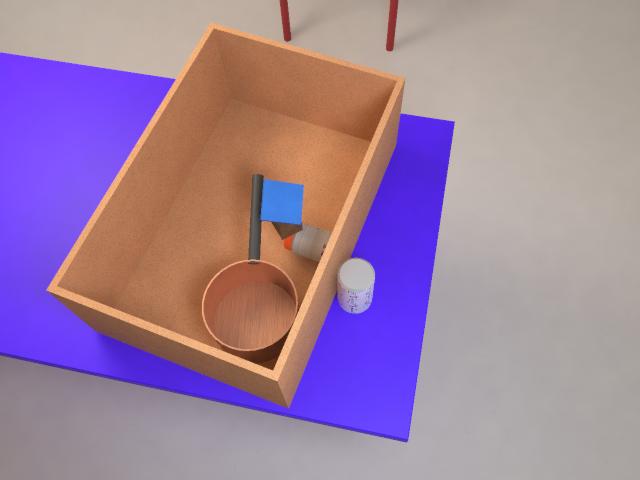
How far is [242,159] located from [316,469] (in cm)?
86.4

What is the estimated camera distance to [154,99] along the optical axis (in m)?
1.42

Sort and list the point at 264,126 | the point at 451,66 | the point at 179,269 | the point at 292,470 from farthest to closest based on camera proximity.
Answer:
1. the point at 451,66
2. the point at 292,470
3. the point at 264,126
4. the point at 179,269

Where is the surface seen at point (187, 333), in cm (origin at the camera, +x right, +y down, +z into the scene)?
(-25.0, 17.7, 117.5)

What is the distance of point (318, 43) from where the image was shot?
90.52 inches

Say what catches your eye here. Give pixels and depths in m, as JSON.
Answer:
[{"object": "pot", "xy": [251, 299], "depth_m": 1.196}, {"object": "tile", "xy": [282, 202], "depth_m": 1.140}]

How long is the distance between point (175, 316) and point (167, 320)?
0.02 metres

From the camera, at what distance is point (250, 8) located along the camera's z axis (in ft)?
7.82

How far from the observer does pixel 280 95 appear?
132.5 cm

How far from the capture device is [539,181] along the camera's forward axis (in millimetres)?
2019

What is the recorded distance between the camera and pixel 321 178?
4.305ft

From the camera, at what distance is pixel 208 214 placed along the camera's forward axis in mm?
1283

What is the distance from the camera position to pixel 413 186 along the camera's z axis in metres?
1.30

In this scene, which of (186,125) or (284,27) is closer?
(186,125)

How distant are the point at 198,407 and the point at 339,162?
2.782ft

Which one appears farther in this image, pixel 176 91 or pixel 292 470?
pixel 292 470

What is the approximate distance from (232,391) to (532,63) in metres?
1.70

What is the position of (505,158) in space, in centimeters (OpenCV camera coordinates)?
(61.5, -27.0, 206.1)
